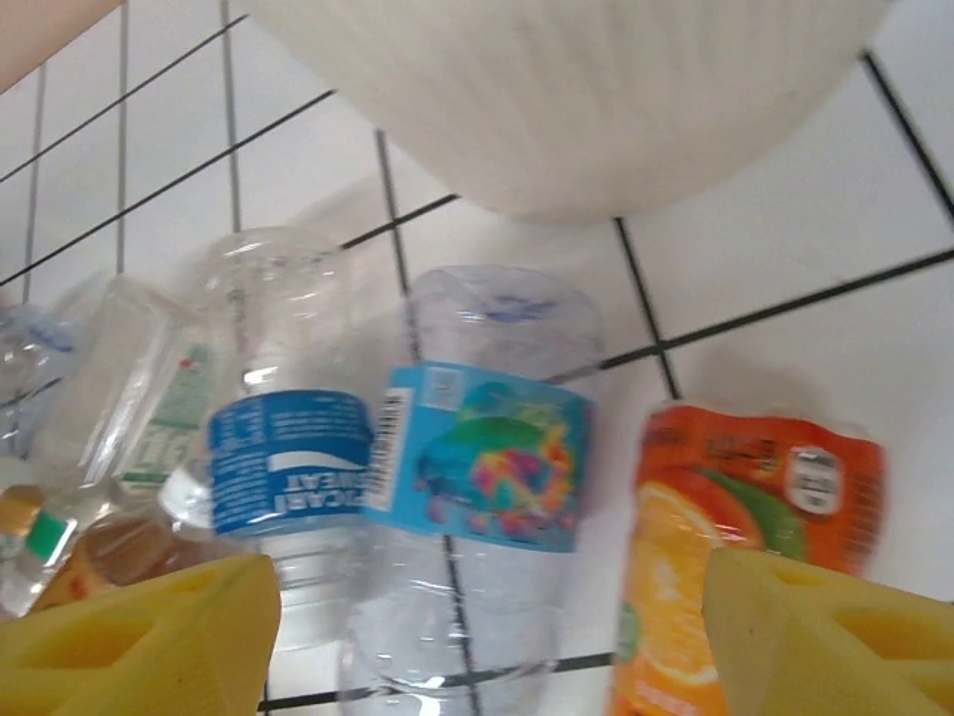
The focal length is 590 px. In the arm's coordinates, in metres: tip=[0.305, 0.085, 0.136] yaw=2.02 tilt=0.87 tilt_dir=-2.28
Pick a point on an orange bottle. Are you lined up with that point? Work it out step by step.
Orange bottle: pixel (783, 485)
Where the gripper would land if lowered straight down: (612, 568)
Offset right in the image: about 0.046 m
Offset up in the image: about 0.019 m
Image right, in the arm's axes = (cos(yaw), sin(yaw)) = (cos(2.02), sin(2.02)) = (-0.434, 0.901)
Image up, in the arm's axes = (-sin(yaw), cos(yaw)) = (-0.901, -0.434)
Move = offset right * image right + offset up * image up = 0.046 * (-0.434, 0.901) + 0.019 * (-0.901, -0.434) = (-0.037, 0.033) m
Goal = tip + move = (0.305, 0.085) + (-0.037, 0.033) = (0.268, 0.118) m
Distance to move = sqrt((-0.037)^2 + 0.033^2) = 0.050 m
Lined up (within 0.02 m)? 0.050 >= 0.02, so no
